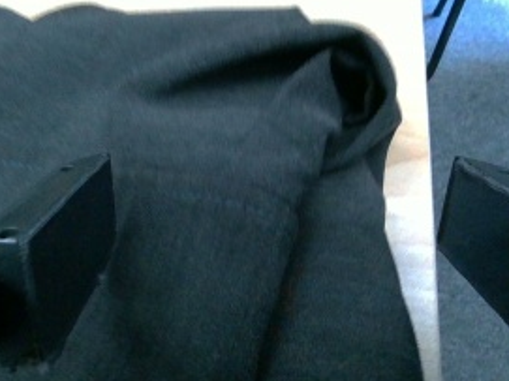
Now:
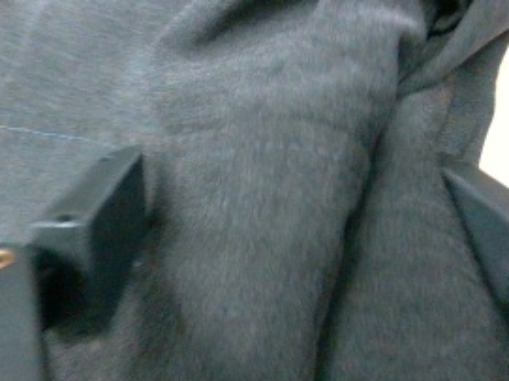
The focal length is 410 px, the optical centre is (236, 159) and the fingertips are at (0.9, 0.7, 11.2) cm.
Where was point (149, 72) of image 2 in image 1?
[106, 113]
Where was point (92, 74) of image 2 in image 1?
[50, 109]
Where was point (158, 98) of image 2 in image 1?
[113, 136]
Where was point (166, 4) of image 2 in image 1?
[128, 58]
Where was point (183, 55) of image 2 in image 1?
[143, 102]
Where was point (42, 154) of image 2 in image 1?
out of view
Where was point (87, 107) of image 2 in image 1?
[40, 139]
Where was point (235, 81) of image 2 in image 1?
[198, 138]
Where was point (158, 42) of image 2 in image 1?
[119, 89]
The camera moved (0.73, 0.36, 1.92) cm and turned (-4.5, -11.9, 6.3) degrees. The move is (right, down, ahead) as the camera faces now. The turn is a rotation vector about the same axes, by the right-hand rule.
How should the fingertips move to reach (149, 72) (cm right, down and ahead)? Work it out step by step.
Same point in image 1: (106, 113)
Lens distortion: small
With the camera's turn undone = (106, 113) rotated by (4.5, 11.9, -6.3) degrees = (188, 92)
Shift in x = 188 - 149 = 39 px
Pixels from centre = 188 - 236 = -48 px
Depth = (focal length * move right - pixels from centre * move ahead) / shift = (410 * 0.73 - (-48) * 1.92) / 39 = (299.3 - (-92.16)) / 39 = 391.46 / 39 = 10.0 cm
Right of the camera = (x - centre x) * depth / focal length = (149 - 236) * 10.0 / 410 = -2.1 cm
Down from the camera = (y - centre y) * depth / focal length = (72 - 159) * 10.0 / 410 = -2.1 cm
From the fingertips = (right, down, depth) - fingertips = (-2.1, -2.1, 10.0) - (0.9, 0.7, 11.2) = (-3.0, -2.8, -1.2) cm
Between the fingers? no
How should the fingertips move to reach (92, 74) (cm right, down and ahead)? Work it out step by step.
Same point in image 1: (50, 109)
Lens distortion: small
With the camera's turn undone = (50, 109) rotated by (4.5, 11.9, -6.3) degrees = (138, 96)
Shift in x = 138 - 92 = 46 px
Pixels from centre = 138 - 236 = -98 px
Depth = (focal length * move right - pixels from centre * move ahead) / shift = (410 * 0.73 - (-98) * 1.92) / 46 = (299.3 - (-188.16)) / 46 = 487.46 / 46 = 10.6 cm
Right of the camera = (x - centre x) * depth / focal length = (92 - 236) * 10.6 / 410 = -3.7 cm
Down from the camera = (y - centre y) * depth / focal length = (74 - 159) * 10.6 / 410 = -2.2 cm
From the fingertips = (right, down, depth) - fingertips = (-3.7, -2.2, 10.6) - (0.9, 0.7, 11.2) = (-4.6, -2.9, -0.6) cm
Between the fingers? no
